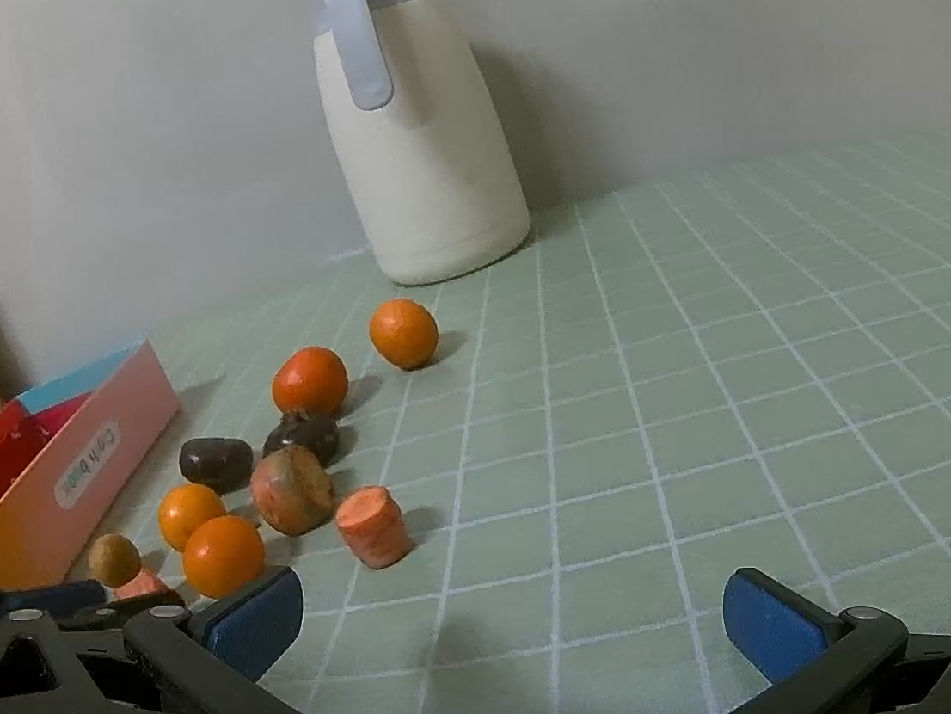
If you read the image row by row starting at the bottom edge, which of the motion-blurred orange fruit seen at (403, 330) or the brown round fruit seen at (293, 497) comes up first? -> the brown round fruit
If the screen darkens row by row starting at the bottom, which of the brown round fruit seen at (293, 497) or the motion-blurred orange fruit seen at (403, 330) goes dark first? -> the brown round fruit
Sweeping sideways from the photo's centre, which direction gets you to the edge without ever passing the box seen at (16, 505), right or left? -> right
